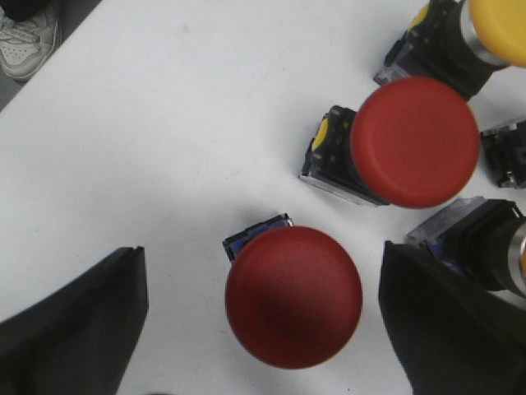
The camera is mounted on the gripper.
width across the red button near <294, 287> ... 4 cm
